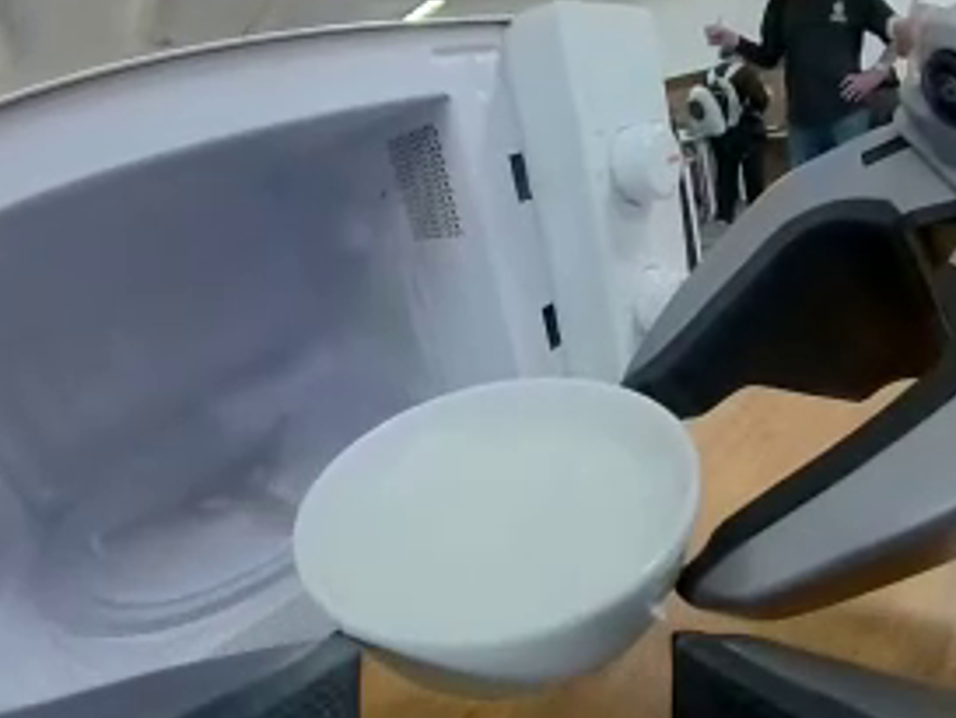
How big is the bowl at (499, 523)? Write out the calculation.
Real size ≈ 8.6 cm
Edges: (295, 534), (691, 534)
Size in pixels = 691 − 295 = 396 px
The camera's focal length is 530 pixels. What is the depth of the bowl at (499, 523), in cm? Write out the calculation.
Depth = focal length × real size ÷ size in pixels = 530 × 8.6 ÷ 396 = 11.5 cm
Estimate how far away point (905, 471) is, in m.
0.080
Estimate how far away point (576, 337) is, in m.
0.287
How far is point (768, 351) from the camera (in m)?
0.153
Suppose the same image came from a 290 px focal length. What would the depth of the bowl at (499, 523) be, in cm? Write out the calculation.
Depth = focal length × real size ÷ size in pixels = 290 × 8.6 ÷ 396 = 6.3 cm
